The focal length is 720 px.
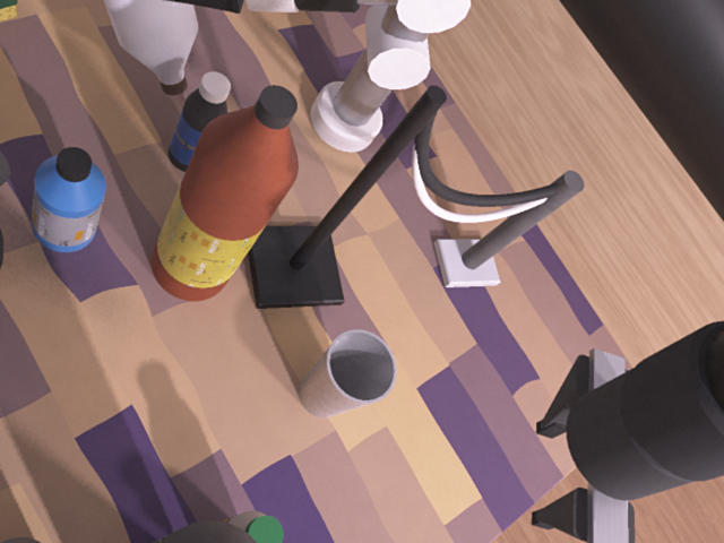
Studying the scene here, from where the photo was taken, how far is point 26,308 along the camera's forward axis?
0.718 metres

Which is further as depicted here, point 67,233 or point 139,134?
point 139,134

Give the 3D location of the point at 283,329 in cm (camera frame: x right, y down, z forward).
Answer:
(-9.0, 6.6, 82.5)

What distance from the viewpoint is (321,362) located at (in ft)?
2.382

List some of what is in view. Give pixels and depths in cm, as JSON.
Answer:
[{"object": "cup", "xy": [353, 373], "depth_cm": 79.6}, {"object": "bottle", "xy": [67, 200], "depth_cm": 67.4}]

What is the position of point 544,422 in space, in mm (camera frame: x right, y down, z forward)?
(123, 102, 487)

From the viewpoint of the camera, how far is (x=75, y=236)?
73.0 cm

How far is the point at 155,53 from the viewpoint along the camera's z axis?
0.766 m

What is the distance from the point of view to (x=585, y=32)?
0.745 feet

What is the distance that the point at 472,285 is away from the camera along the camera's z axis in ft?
3.147

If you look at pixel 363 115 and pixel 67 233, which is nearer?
pixel 67 233

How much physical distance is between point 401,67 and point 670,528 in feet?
4.708

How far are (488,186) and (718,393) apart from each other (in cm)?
75.4

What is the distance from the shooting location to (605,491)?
1.310 feet

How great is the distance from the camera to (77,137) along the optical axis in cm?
81.4

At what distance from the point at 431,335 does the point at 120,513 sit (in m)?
0.414

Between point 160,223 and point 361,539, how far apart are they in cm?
40.9

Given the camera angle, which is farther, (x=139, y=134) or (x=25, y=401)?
(x=139, y=134)
